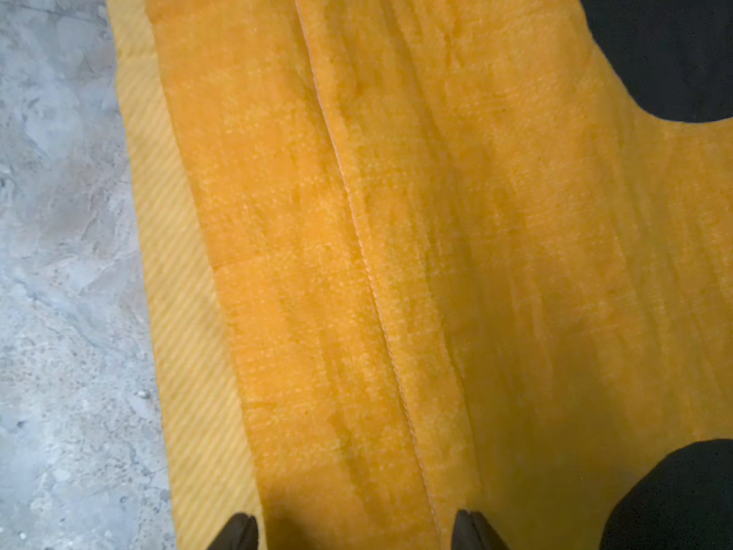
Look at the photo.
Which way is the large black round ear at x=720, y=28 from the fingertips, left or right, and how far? Right by 132mm.
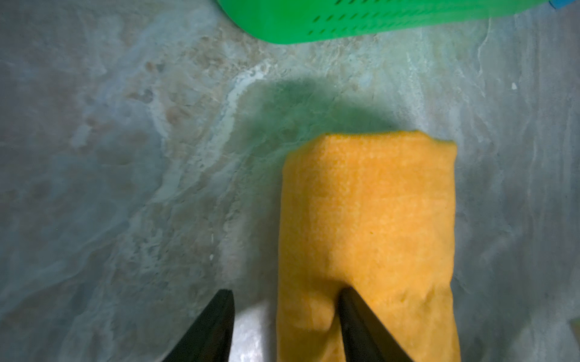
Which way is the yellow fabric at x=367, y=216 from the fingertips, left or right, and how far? Right by 36mm.
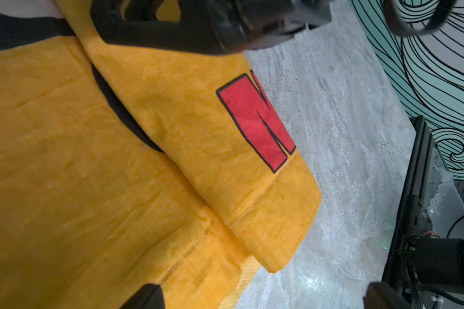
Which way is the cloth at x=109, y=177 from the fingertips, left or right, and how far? Left by 90mm.
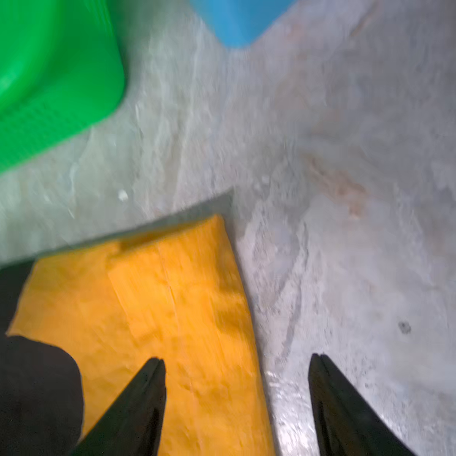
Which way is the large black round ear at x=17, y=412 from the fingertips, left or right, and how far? Left by 186mm.
